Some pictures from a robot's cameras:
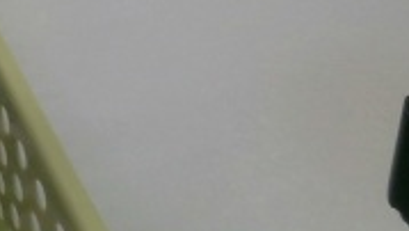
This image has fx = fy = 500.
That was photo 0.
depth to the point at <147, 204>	22.2 centimeters.
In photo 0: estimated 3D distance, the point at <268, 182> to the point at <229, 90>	6.4 centimeters.
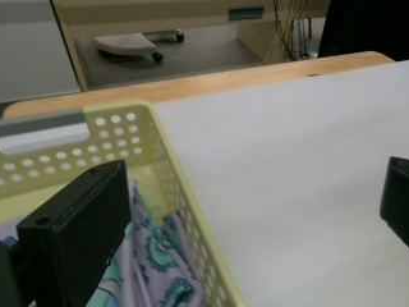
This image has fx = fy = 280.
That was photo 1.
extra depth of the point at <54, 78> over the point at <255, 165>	99.7 centimeters.
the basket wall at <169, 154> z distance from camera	23.8 centimeters.
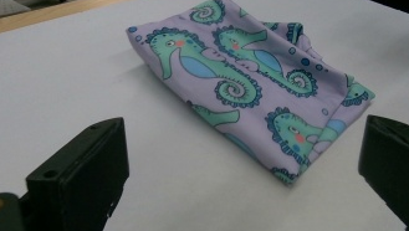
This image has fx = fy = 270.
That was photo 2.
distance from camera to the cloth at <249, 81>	23.6 centimeters.
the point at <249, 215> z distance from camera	17.8 centimeters.
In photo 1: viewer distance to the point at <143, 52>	172.2 centimeters.
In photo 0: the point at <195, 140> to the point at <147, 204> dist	4.8 centimeters.
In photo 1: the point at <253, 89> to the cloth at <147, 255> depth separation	23.6 centimeters.
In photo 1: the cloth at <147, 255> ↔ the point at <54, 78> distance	135.3 centimeters.
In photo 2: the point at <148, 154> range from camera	21.2 centimeters.
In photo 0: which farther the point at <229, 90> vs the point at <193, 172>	The point at <229, 90>.
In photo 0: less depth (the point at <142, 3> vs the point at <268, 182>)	The point at <268, 182>.
